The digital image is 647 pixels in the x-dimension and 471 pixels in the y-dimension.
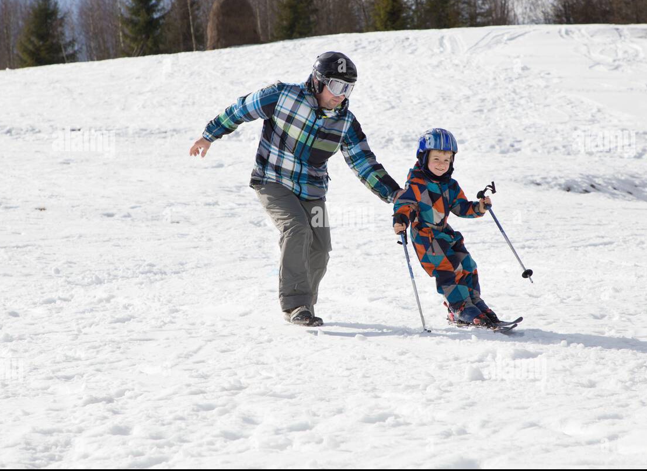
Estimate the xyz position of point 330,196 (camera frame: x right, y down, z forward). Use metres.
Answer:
(0.12, -0.64, 11.29)

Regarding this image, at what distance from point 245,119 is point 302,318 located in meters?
1.39

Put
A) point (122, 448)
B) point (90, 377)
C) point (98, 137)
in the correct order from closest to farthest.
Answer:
point (122, 448), point (90, 377), point (98, 137)

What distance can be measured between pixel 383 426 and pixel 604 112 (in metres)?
16.1

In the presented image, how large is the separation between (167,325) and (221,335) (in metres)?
0.50

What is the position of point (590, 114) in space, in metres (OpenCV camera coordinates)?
(6.68, -3.04, 16.74)

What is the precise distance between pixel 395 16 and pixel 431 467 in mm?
34421

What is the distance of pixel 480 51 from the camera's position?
22.4 m

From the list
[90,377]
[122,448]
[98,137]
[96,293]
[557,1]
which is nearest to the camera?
[122,448]

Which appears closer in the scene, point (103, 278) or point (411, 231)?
point (411, 231)

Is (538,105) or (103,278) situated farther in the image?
(538,105)

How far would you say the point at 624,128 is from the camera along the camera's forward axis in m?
15.8

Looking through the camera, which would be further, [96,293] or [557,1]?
[557,1]

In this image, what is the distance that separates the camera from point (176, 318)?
478 centimetres

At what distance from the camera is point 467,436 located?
260cm

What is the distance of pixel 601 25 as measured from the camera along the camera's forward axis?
25.3 m

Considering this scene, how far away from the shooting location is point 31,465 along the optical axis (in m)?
2.41

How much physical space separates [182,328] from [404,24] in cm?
3255

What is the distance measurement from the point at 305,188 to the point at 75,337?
69.4 inches

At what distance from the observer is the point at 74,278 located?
246 inches

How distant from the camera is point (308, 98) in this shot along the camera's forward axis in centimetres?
440

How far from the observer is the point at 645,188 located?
39.7 ft

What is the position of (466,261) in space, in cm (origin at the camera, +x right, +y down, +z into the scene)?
(95, 17, 444)
